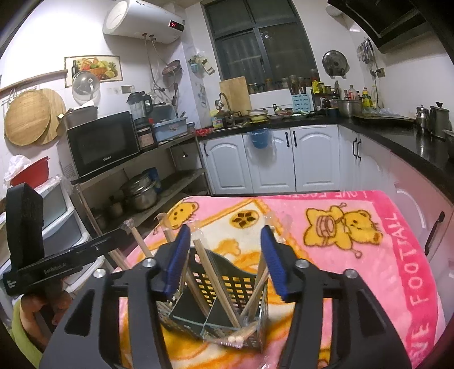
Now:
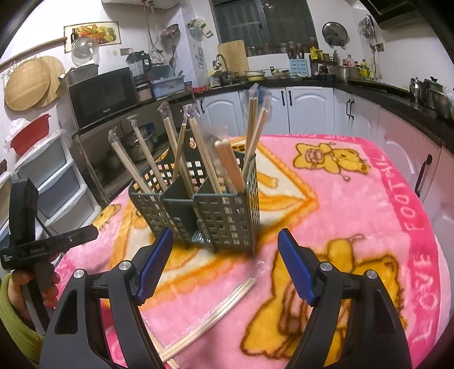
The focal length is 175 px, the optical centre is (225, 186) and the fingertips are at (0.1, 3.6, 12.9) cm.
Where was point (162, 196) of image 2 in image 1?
[171, 314]
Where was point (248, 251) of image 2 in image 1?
[256, 349]
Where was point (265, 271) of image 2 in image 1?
[271, 364]
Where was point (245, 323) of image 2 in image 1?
out of view
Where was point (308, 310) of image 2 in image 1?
out of view
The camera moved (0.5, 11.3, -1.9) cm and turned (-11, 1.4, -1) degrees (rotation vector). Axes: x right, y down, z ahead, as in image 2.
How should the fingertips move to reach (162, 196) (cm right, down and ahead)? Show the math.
In image 1: (171, 314)
Lens distortion: too large to triangulate
Depth: about 21.4 cm
Right of the camera: about -8.1 cm
Down from the camera: about 1.2 cm
From the fingertips = (right, down, depth) - fingertips = (-8.1, 1.2, 21.4) - (0.1, 3.6, 12.9) = (-8.2, -2.4, 8.5) cm
Is that point where the fingertips would close? no
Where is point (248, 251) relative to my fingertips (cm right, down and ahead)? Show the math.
In image 1: (256, 349)
Lens distortion: too large to triangulate
Depth: about 23.3 cm
Right of the camera: about 3.2 cm
Down from the camera: about 9.1 cm
From the fingertips = (right, down, depth) - fingertips = (3.2, 9.1, 23.3) - (0.1, 3.6, 12.9) = (3.1, 5.5, 10.4) cm
Is that point where the fingertips would close? no
